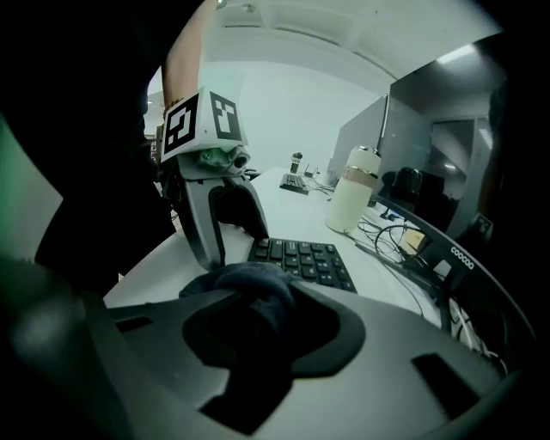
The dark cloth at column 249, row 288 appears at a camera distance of 8.5 centimeters.
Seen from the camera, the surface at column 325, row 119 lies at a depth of 172.4 centimeters.
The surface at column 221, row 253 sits 11.5 centimeters from the camera.
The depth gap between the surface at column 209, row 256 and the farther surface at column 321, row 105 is 153.5 centimeters.
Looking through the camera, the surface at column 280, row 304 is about 7.7 centimeters away.
